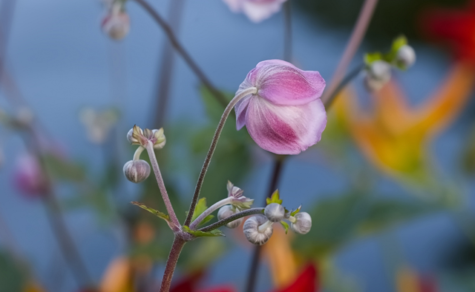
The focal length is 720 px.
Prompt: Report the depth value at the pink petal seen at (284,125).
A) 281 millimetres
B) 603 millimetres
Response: A

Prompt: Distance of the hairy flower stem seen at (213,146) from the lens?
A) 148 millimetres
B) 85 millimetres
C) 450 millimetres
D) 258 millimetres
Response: D

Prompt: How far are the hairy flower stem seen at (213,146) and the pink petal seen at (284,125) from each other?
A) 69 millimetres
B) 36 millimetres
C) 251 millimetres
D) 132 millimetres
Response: B

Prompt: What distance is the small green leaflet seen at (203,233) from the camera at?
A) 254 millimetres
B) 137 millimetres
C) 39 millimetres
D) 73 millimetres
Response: A

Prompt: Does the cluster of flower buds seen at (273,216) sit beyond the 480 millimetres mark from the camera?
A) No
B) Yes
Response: A

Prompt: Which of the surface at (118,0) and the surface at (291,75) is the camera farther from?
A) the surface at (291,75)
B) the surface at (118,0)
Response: B

